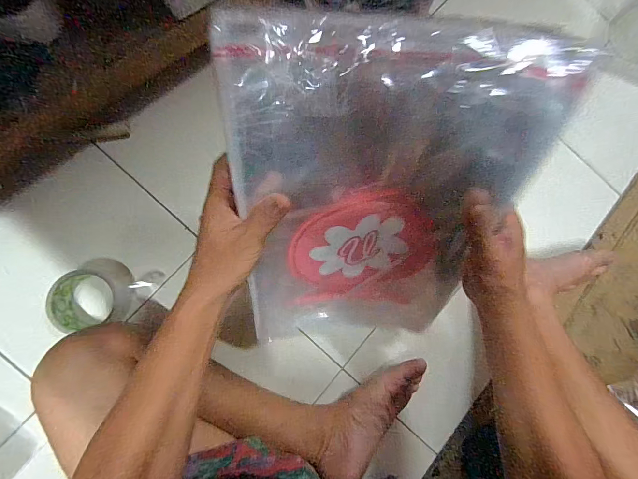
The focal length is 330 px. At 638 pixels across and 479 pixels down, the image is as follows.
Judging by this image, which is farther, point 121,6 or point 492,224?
point 121,6

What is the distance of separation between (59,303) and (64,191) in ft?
0.563

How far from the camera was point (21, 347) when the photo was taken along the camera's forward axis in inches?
19.54

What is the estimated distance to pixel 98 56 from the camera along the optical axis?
0.460 m

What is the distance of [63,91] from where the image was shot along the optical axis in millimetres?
456

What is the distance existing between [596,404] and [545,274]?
0.578ft

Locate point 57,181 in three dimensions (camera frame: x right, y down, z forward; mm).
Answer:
(-394, -87, 502)

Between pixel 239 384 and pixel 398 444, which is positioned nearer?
pixel 239 384

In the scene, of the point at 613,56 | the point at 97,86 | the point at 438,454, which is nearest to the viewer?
the point at 97,86

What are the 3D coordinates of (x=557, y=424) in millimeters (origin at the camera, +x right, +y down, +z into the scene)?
(226, 175, 307)

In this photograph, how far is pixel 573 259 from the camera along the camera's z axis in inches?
19.98

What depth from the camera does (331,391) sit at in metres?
0.523

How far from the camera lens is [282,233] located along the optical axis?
1.046 feet

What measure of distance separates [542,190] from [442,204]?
1.499 feet

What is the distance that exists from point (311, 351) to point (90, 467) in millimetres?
320

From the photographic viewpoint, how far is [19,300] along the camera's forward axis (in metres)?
0.500

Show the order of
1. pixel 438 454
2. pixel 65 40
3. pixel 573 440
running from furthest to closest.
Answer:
pixel 438 454, pixel 65 40, pixel 573 440

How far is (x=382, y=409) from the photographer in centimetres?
47.7

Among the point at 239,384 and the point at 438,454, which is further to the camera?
the point at 438,454

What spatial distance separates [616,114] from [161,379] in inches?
41.05

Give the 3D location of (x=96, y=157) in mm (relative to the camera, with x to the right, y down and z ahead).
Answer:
(-339, -125, 506)

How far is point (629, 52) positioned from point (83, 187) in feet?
3.564

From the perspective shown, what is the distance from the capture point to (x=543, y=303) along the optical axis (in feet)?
1.584
